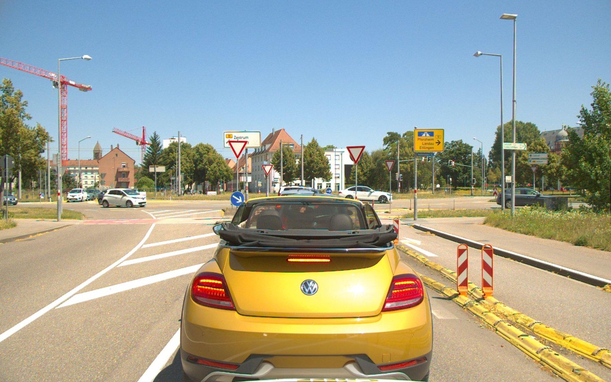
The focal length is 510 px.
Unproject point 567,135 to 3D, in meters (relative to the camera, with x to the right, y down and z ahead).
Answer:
(12.34, -2.40, 24.68)

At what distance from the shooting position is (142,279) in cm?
887

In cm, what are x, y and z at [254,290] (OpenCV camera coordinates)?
(-36, 62, 327)

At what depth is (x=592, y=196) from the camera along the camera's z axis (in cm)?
2364

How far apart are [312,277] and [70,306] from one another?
4.92 meters

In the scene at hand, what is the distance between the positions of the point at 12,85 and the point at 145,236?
25372mm

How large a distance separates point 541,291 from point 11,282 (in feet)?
28.9

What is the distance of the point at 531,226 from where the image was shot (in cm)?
1657

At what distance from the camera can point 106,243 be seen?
15.6m

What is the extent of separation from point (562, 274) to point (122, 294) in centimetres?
779

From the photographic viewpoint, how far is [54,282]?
884cm

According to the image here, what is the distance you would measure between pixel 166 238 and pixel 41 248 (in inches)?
141

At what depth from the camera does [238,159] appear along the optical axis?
21.4 meters

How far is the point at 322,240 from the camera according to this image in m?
3.66

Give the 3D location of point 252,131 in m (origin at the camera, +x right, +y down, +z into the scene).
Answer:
(-2.88, -2.64, 25.44)

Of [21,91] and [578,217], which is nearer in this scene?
[578,217]

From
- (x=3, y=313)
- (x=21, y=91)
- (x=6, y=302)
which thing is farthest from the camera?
(x=21, y=91)

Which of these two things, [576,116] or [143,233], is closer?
[143,233]

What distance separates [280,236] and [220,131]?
22000 mm

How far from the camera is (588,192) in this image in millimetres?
23456

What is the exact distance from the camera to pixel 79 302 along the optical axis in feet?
23.6

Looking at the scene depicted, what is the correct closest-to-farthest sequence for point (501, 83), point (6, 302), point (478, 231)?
point (6, 302), point (478, 231), point (501, 83)

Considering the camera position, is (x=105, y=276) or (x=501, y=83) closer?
(x=105, y=276)
